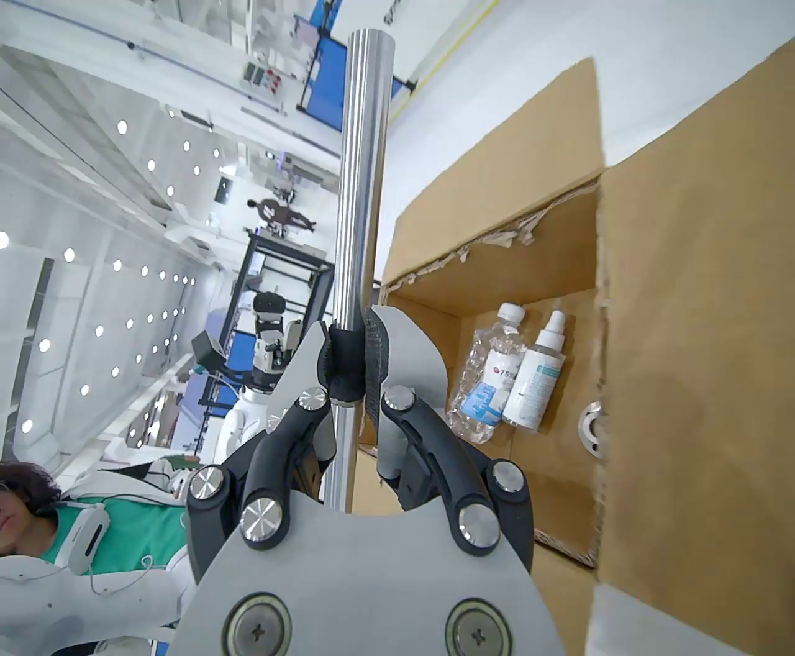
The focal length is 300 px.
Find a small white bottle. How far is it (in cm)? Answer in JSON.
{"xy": [542, 363], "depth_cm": 30.9}
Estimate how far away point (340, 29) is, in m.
2.88
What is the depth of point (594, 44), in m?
1.14
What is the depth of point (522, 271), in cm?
31.6
